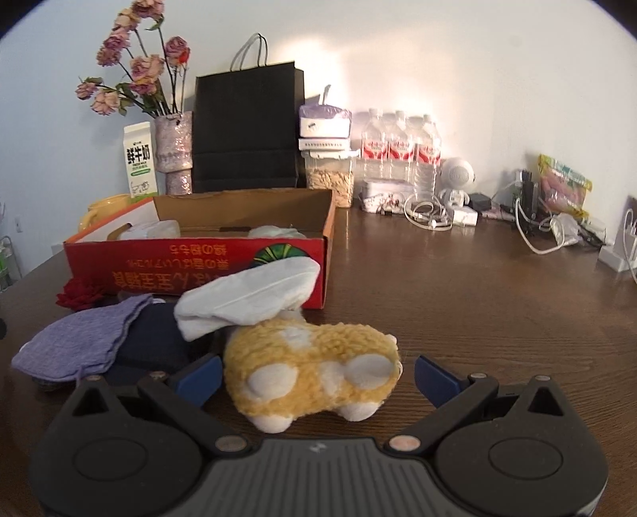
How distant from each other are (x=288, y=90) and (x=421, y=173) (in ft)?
1.15

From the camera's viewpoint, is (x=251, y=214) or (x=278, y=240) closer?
(x=278, y=240)

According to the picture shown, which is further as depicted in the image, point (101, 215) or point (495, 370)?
point (101, 215)

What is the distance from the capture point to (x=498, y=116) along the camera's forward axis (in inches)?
21.53

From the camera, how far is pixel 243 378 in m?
0.14

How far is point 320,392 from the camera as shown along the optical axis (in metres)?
0.14

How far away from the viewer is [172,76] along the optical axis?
0.47 meters

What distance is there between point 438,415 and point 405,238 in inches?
16.52

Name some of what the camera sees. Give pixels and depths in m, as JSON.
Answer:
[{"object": "red cardboard box", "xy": [191, 271], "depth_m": 0.263}, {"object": "purple cloth pouch", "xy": [80, 342], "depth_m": 0.179}, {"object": "yellow plush toy", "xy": [315, 366], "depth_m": 0.141}, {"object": "seed jar", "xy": [331, 181], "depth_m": 0.588}]

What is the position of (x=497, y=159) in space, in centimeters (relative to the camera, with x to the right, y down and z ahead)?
(45.5, -32.5, 60.2)

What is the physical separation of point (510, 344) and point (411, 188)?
0.42 meters

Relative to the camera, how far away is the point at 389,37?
499 mm

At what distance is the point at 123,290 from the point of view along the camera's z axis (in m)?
0.28

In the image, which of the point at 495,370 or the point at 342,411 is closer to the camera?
the point at 342,411

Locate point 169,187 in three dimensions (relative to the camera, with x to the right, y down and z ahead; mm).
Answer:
(-378, -253, 651)

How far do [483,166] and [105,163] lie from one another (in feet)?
3.77

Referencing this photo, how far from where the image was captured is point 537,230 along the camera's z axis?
53.5 centimetres

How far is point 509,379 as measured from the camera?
0.19 metres
